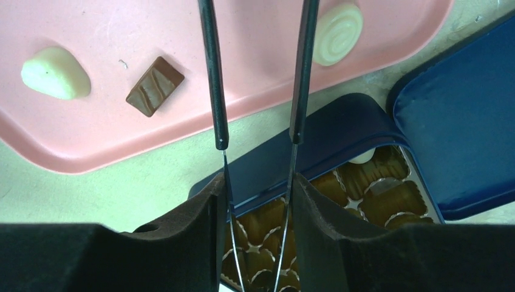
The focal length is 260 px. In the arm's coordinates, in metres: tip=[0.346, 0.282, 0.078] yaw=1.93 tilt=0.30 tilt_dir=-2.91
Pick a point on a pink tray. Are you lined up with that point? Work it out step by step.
Pink tray: at (74, 136)
Going straight down, the gripper lands at: (257, 122)
Error right in the image ≈ -0.140 m
Error up in the image ≈ -0.006 m
Image right, in the arm's axes = (cos(yaw), sin(yaw)) = (cos(1.93), sin(1.93)) = (-0.352, 0.936)
Image up, in the arm's axes = (-sin(yaw), cos(yaw)) = (-0.936, -0.352)
Move = error right × image right + error up × image up = -0.140 × (-0.352, 0.936) + (-0.006) × (-0.936, -0.352) = (0.055, -0.129) m
New position = tip + move = (0.346, 0.282) + (0.055, -0.129) = (0.401, 0.153) m
Distance to move = √(0.055² + (-0.129)²) = 0.140 m
Lined up (within 0.02 m)? 0.140 ≥ 0.02, so no
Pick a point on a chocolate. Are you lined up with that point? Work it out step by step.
Chocolate: at (161, 78)
Going straight down, the gripper lands at: (257, 122)
Error right in the image ≈ -0.058 m
Error up in the image ≈ 0.042 m
Image right, in the arm's axes = (cos(yaw), sin(yaw)) = (cos(1.93), sin(1.93)) = (-0.352, 0.936)
Image up, in the arm's axes = (-sin(yaw), cos(yaw)) = (-0.936, -0.352)
Move = error right × image right + error up × image up = -0.058 × (-0.352, 0.936) + 0.042 × (-0.936, -0.352) = (-0.019, -0.069) m
New position = tip + move = (0.346, 0.282) + (-0.019, -0.069) = (0.327, 0.213) m
Distance to move = √((-0.019)² + (-0.069)²) = 0.072 m
Lined up (within 0.02 m)? 0.072 ≥ 0.02, so no
